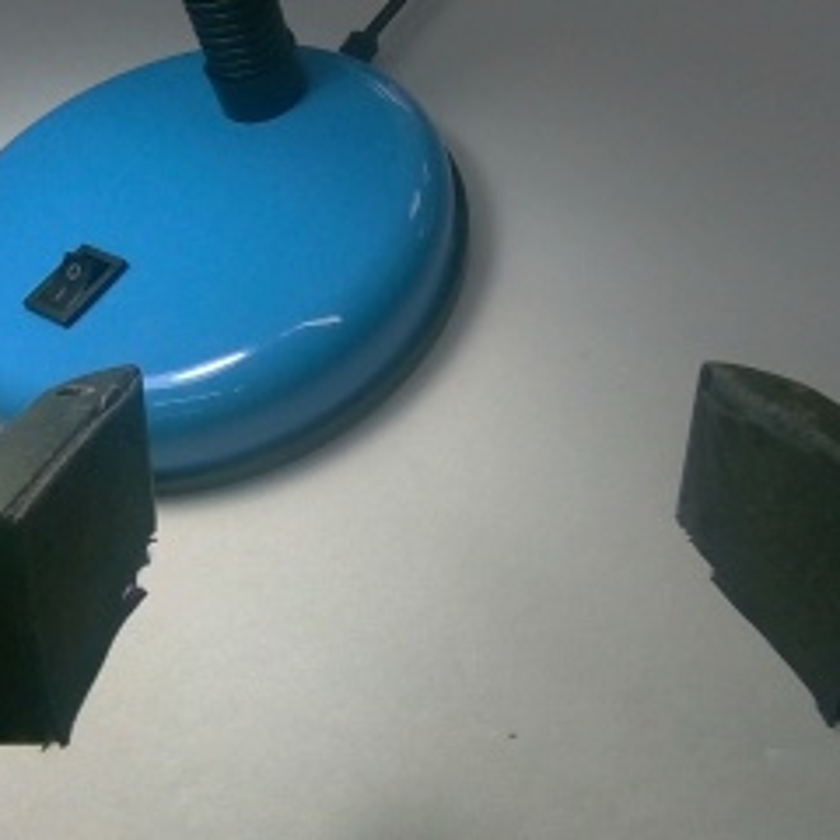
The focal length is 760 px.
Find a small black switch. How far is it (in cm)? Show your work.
Pixel: (89, 271)
Edge pixels: (44, 314), (106, 252)
Span in pixels = sqrt((106 - 44)^2 + (314 - 252)^2) = 88 px
Actual span ≈ 2.0 cm
Distance = focal length * actual span / span in pixels = 760 * 2.0 / 88 = 17.3 cm
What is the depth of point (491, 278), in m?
0.187
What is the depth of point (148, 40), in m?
0.277
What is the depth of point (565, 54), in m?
0.229
